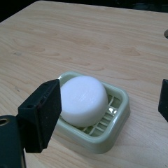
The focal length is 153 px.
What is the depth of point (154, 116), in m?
0.211
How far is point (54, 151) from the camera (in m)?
0.203
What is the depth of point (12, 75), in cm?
32.4
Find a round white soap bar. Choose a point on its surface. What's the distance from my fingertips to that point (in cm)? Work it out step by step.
Where the fingertips would meet: pixel (109, 92), depth: about 11.2 cm
Round white soap bar: pixel (84, 100), depth: about 18.4 cm
Ahead = object depth - fingertip depth = 18.4 - 11.2 = 7.2 cm
Right of the fingertips: about -2.5 cm
Down from the fingertips: about 1.3 cm
Distance = sqrt(ahead^2 + right^2 + down^2) = sqrt(7.2^2 + (-2.5)^2 + 1.3^2) = 7.7 cm
